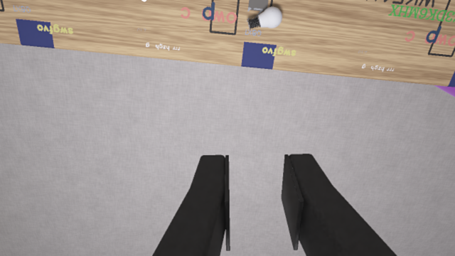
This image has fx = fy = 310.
Operator: Where is the bulb vertically relative to where my hand is pointing, in the wrist camera image (cm)?
Robot: Up: 2.0 centimetres.
Operator: Where is point 450,31 vertically relative to where my hand is pointing, in the wrist camera image (cm)?
Robot: Up: 0.2 centimetres.
Operator: How far from the camera would you say point 441,55 is?
A) 4.7 centimetres
B) 19.6 centimetres
C) 40.2 centimetres
D) 9.6 centimetres
Robot: C)
